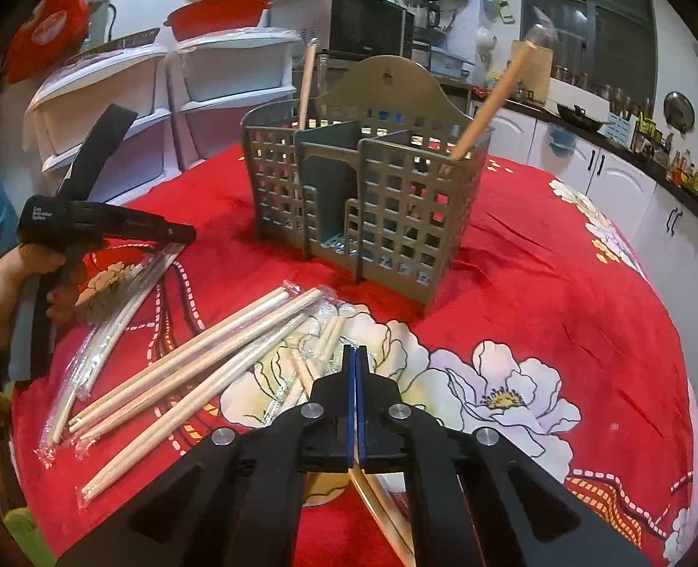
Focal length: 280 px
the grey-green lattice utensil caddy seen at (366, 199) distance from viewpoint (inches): 7
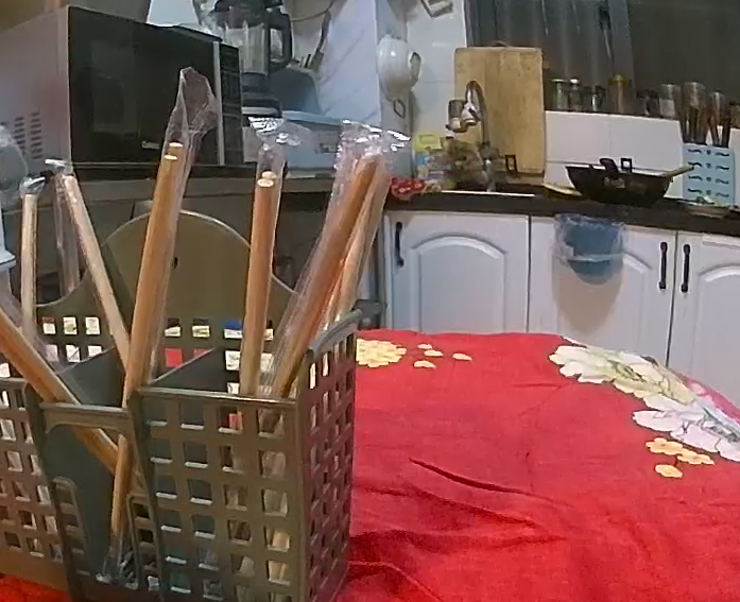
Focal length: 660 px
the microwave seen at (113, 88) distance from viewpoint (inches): 37
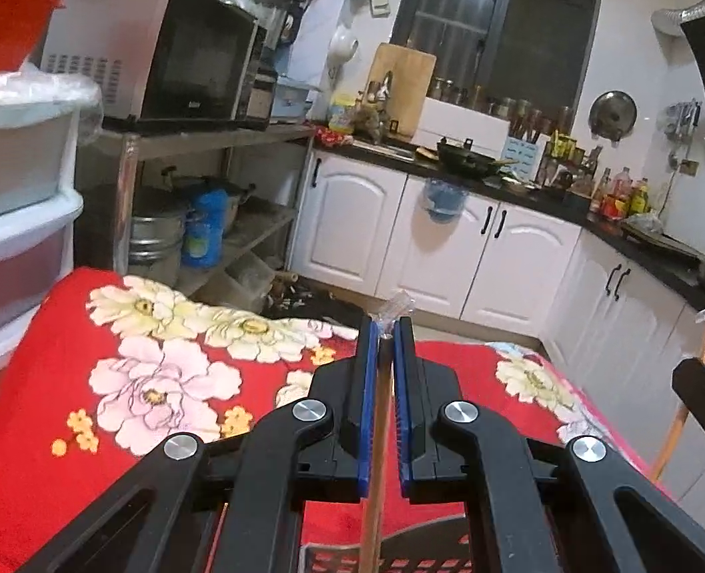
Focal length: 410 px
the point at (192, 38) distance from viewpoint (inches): 24
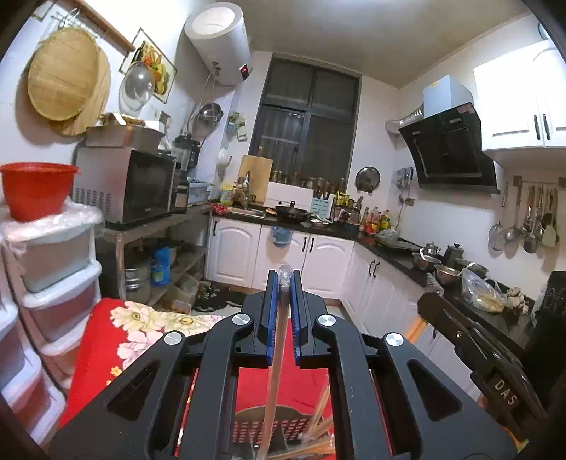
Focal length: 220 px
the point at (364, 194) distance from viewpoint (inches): 92
